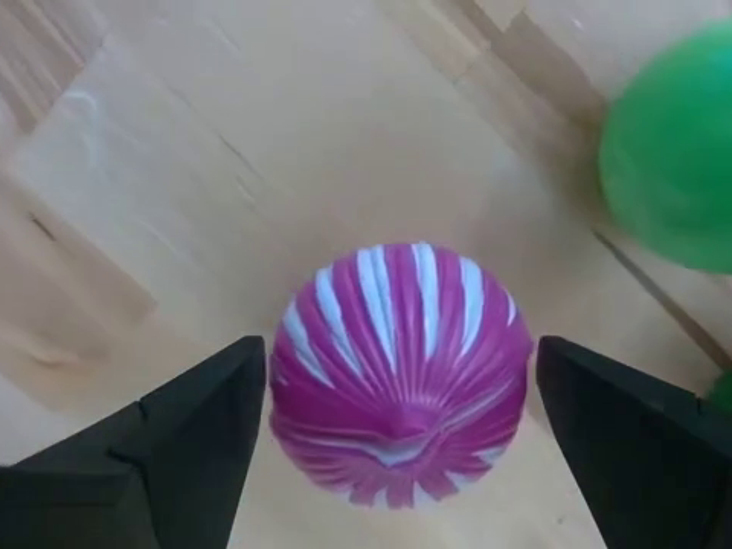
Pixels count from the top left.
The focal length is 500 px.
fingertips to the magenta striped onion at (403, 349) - 2.1 cm
